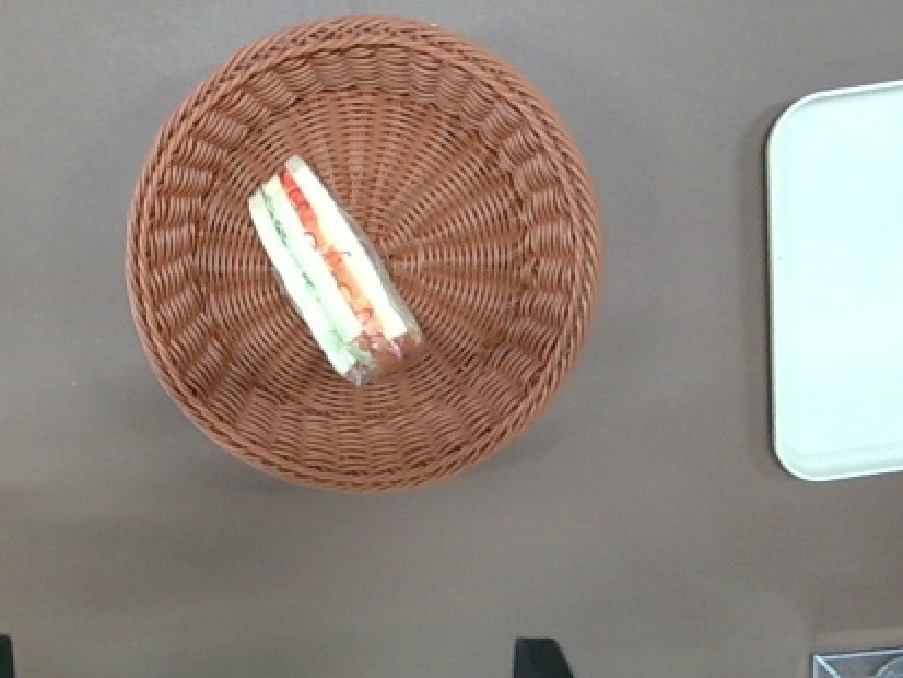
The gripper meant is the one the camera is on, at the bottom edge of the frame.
With respect to the fingers, the sandwich at (329, 270) is located on the right.
For pointing at the sandwich at (329, 270), the required shift in the wrist image is up.
